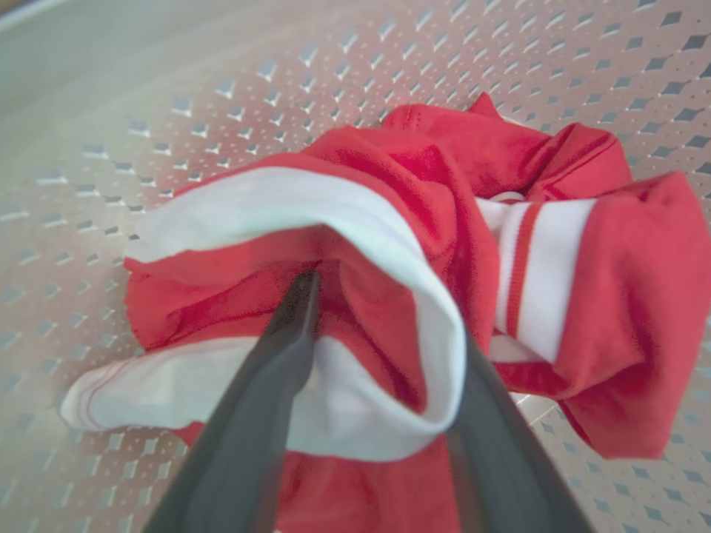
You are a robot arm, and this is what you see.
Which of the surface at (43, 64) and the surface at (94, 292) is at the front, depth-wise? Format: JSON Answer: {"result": "surface at (43, 64)"}
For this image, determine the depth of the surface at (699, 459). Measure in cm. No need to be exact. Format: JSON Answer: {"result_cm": 15}
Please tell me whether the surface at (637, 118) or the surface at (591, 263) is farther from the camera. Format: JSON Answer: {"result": "surface at (637, 118)"}
